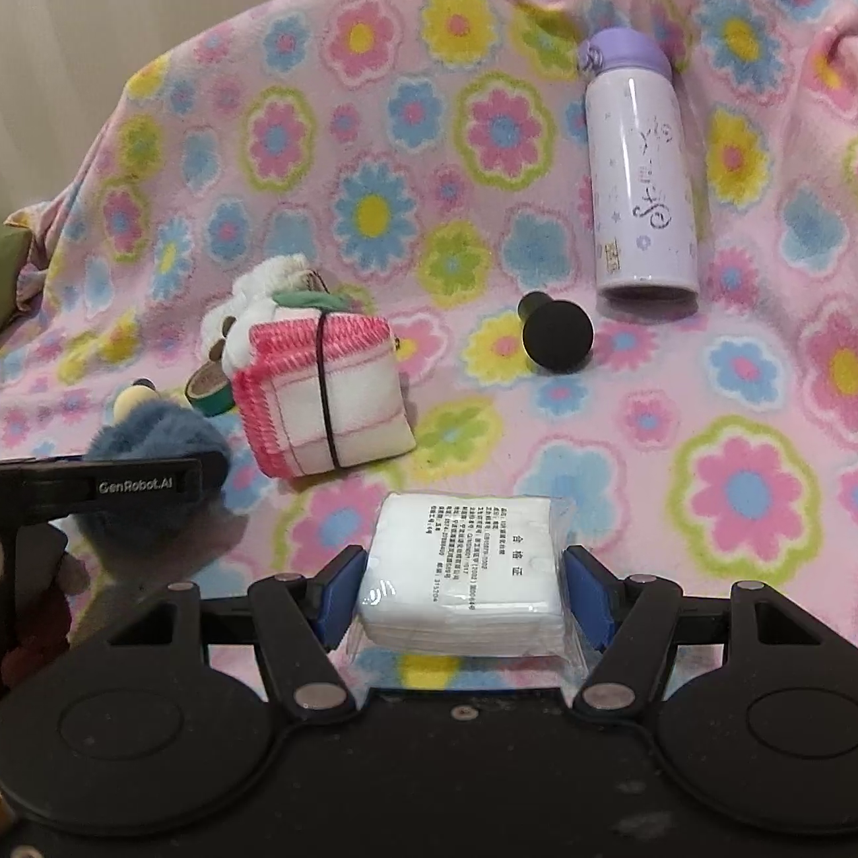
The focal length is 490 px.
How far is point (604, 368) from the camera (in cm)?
25.3
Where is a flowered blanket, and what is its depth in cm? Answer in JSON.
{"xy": [793, 436], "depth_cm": 18.8}
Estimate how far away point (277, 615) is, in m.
0.077
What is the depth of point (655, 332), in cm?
26.1
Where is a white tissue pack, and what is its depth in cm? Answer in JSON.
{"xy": [463, 576], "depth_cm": 12.3}
